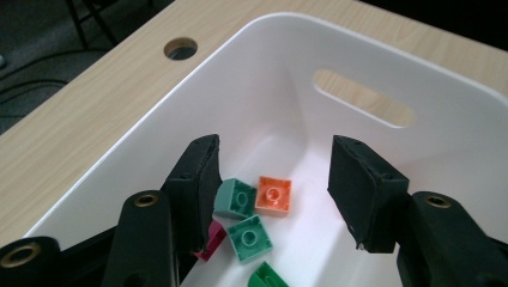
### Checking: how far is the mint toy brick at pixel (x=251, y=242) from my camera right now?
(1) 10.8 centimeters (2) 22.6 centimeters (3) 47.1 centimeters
(2)

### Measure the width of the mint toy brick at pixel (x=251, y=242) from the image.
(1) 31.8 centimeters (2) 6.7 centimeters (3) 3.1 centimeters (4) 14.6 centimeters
(3)

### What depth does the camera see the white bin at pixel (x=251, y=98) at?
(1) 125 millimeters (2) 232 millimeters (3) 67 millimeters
(2)

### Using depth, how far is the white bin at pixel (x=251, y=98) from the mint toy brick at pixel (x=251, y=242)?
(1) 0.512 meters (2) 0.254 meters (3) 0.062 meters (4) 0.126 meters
(4)

